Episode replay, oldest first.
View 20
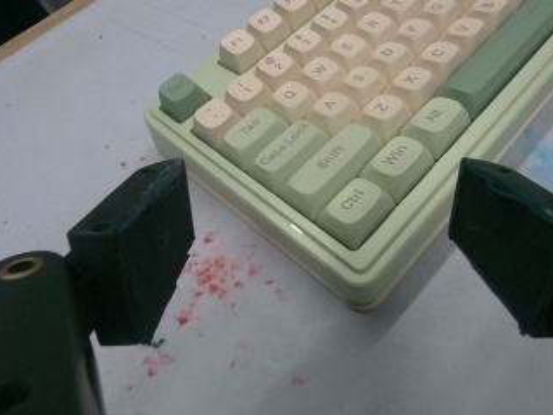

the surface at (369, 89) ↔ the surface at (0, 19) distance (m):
1.68
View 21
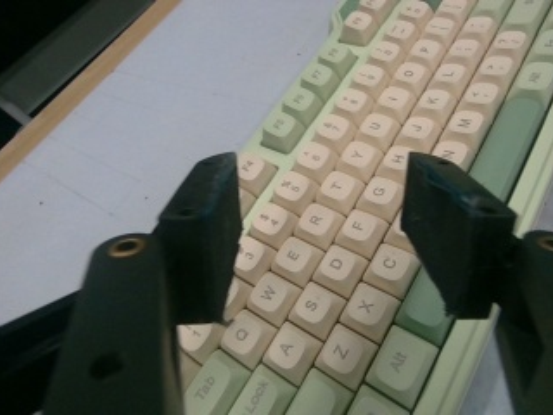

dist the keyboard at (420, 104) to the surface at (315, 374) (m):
0.13
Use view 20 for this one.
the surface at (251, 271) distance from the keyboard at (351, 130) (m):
0.07
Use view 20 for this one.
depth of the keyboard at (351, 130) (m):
0.14
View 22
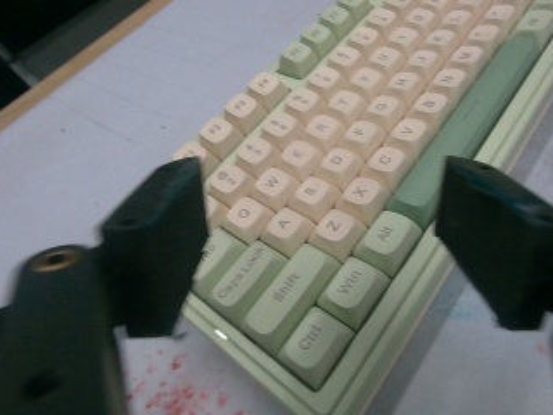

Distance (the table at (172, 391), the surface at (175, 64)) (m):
0.27
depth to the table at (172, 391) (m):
0.16
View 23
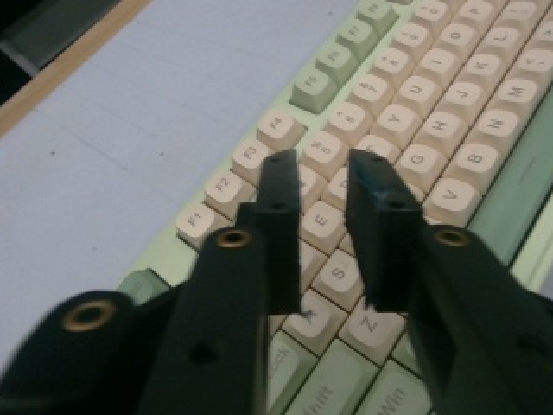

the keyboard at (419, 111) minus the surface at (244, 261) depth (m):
0.09
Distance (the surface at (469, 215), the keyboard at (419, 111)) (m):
0.05
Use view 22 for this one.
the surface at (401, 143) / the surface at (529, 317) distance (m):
0.10
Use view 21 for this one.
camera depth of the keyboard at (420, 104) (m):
0.18
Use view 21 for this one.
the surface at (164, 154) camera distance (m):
0.28
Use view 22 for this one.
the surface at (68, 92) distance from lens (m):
0.36
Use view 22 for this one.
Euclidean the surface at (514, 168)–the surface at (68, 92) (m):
0.37
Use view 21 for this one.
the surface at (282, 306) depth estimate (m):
0.15
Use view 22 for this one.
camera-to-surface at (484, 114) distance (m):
0.15
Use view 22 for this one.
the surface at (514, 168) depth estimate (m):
0.17
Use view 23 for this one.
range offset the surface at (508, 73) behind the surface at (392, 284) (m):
0.07
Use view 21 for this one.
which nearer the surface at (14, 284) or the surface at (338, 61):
surface at (338, 61)
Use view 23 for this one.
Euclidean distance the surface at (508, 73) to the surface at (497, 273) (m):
0.13
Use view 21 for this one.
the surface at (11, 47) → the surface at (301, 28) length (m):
1.48
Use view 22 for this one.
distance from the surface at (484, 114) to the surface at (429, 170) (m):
0.04
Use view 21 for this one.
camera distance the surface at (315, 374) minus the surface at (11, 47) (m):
-1.24
